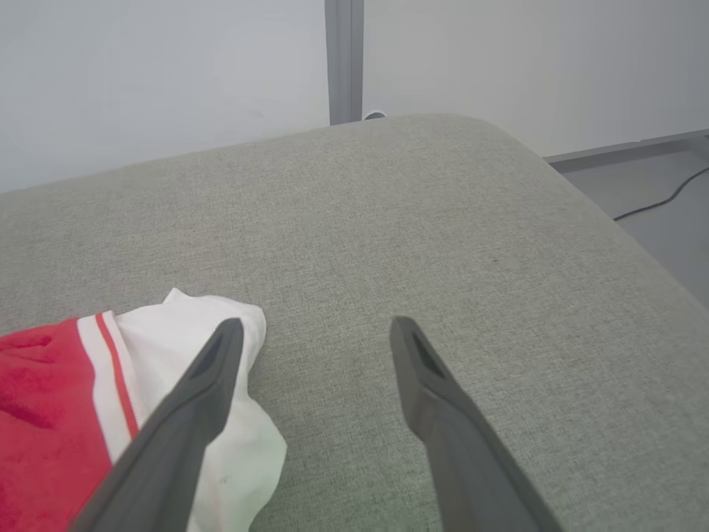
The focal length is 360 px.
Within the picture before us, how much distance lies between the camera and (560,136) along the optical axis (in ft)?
2.623

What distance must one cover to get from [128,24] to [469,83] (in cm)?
52.4

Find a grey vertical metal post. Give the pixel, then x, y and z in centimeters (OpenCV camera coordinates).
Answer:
(343,60), at (-1.5, -30.1, 53.6)

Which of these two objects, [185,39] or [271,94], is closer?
[185,39]

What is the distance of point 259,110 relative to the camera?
1.611ft

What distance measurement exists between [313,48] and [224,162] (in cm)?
24.1

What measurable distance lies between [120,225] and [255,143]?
0.495 feet

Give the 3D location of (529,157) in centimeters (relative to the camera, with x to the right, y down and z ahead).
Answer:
(15.5, -9.7, 34.6)

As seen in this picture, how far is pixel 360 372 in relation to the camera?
0.188 m

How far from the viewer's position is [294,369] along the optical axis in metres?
0.186

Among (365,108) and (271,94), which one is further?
(365,108)

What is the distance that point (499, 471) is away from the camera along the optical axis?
66mm

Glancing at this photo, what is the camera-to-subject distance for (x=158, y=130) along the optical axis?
0.458m

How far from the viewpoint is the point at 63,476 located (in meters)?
0.130

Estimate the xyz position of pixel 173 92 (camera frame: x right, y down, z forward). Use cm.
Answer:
(-22.8, -21.9, 43.6)

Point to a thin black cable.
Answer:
[661,203]

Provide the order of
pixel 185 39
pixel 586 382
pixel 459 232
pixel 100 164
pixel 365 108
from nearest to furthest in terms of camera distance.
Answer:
1. pixel 586 382
2. pixel 459 232
3. pixel 185 39
4. pixel 100 164
5. pixel 365 108

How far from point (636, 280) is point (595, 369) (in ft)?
0.264

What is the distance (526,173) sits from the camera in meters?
0.323
